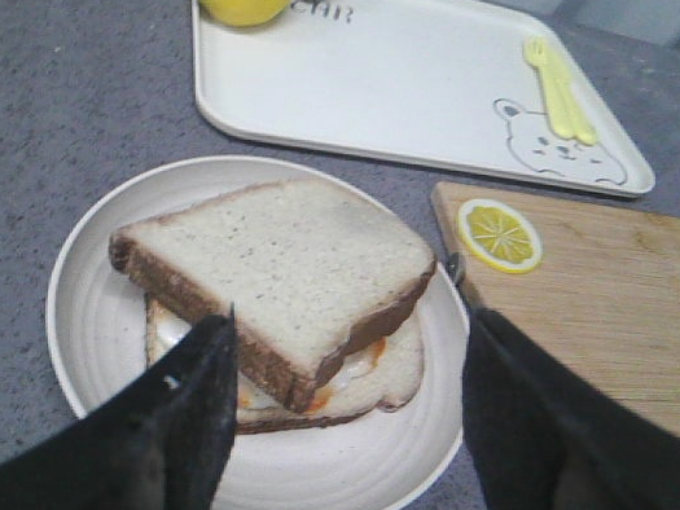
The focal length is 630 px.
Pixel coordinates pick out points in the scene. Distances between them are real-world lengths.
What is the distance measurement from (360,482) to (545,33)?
0.53m

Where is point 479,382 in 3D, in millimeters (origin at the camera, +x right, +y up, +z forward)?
(23, -21, 106)

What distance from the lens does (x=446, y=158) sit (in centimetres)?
44.4

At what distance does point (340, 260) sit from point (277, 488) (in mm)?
100

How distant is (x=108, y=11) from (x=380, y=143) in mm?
211

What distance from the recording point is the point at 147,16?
448 mm

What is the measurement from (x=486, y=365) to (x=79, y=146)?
0.31 m

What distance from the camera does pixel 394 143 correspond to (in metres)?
0.45

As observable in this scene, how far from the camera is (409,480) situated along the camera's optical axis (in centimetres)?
27.6

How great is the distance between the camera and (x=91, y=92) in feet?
1.25

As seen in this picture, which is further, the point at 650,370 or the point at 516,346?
the point at 650,370

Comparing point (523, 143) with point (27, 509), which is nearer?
point (27, 509)

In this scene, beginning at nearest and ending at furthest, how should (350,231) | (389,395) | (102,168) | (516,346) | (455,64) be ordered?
(516,346) < (389,395) < (350,231) < (102,168) < (455,64)

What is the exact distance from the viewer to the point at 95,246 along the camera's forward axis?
0.30 meters

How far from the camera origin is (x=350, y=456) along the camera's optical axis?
29.2 cm

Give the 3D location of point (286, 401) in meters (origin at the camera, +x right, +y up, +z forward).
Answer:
(-0.020, -0.054, 0.241)

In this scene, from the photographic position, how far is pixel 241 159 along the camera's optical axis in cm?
35.1

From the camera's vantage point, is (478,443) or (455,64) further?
(455,64)

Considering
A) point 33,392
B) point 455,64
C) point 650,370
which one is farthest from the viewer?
point 455,64

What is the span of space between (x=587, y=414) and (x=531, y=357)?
0.01m

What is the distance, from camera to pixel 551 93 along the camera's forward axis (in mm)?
566

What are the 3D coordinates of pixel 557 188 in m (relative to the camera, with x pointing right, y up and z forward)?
(0.169, 0.052, 0.490)

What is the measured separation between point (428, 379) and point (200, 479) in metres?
0.24
